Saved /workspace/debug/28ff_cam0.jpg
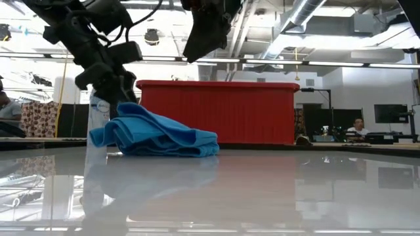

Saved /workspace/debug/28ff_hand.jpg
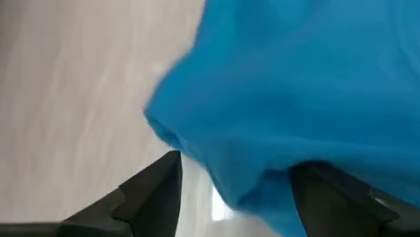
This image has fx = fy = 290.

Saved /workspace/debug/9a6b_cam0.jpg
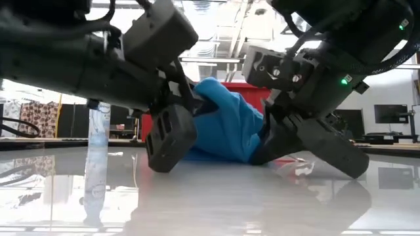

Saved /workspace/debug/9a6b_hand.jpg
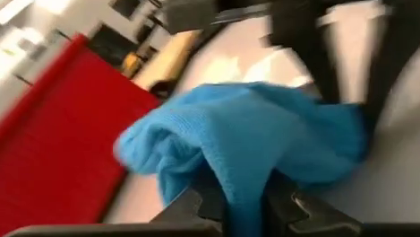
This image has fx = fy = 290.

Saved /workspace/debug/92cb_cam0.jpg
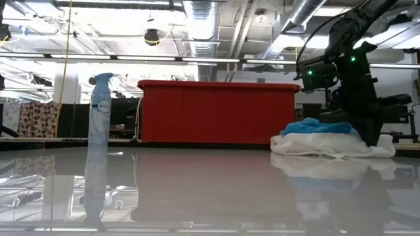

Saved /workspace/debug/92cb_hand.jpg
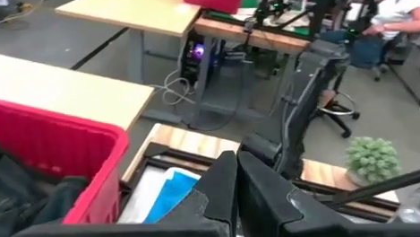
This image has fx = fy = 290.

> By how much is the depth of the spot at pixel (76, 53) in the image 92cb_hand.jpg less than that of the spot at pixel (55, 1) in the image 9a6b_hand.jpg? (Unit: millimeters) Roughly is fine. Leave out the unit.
569
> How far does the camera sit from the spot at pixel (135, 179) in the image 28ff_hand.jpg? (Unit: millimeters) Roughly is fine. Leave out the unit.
82
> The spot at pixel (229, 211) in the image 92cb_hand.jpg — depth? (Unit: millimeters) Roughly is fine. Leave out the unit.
64
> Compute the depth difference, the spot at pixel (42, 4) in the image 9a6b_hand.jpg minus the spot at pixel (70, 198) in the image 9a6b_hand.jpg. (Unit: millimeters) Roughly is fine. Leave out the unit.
3108
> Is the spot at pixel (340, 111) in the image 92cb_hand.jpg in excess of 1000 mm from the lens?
Yep
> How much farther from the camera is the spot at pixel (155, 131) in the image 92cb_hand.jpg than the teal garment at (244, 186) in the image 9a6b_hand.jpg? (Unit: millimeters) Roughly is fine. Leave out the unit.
886
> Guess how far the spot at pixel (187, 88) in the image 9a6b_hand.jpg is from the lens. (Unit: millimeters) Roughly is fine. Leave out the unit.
569
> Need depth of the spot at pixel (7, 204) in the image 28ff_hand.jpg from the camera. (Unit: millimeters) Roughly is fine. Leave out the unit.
228
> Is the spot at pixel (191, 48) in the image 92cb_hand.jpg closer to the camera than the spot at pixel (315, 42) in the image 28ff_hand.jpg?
Nope
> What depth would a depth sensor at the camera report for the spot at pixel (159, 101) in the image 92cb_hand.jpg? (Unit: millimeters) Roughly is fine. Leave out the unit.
2621
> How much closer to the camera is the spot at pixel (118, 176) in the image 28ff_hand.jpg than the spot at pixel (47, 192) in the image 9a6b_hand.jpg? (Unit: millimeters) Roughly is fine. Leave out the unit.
233
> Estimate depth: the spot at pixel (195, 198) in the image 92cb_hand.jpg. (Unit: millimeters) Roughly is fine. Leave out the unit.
70
